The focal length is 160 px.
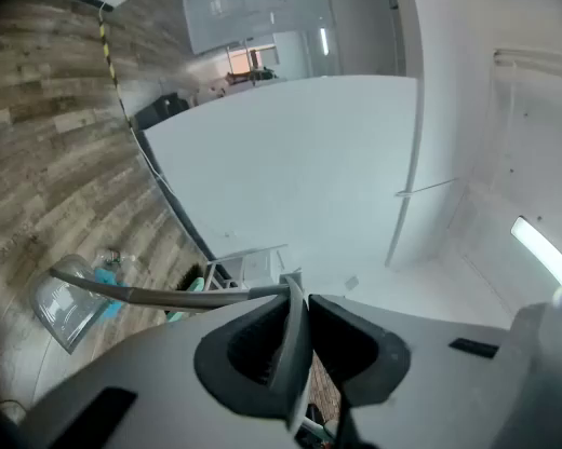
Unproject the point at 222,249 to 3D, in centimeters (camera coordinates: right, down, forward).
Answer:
(-58.8, 25.5, 160.0)

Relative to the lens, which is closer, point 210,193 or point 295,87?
point 295,87

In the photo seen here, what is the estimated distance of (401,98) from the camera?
0.83 m

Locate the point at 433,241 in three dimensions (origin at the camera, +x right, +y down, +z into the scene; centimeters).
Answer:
(224.4, 27.6, 183.6)

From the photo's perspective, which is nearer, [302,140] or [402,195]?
[302,140]

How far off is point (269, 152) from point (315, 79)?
571 mm

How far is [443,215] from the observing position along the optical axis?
5.036 feet

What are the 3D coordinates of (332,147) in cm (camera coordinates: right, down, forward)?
(36.5, -56.1, 107.3)

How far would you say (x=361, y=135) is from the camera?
102.1cm

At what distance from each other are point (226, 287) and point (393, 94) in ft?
7.85

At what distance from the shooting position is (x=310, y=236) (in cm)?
158.2

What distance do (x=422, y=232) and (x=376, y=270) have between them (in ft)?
2.74

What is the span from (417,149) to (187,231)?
2175 mm

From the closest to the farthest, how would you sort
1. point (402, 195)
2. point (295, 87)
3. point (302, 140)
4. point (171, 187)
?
point (295, 87) < point (302, 140) < point (171, 187) < point (402, 195)

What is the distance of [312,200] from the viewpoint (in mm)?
1335

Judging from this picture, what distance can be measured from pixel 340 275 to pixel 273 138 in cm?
186.5

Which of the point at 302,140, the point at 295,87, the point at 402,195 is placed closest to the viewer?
the point at 295,87

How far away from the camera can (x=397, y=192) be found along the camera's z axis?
4.393 feet

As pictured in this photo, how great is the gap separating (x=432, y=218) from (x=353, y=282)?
54.08 inches

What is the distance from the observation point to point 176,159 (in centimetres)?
104.1

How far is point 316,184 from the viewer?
1246 mm

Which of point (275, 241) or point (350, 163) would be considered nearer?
point (350, 163)

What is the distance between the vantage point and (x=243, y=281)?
1323 millimetres
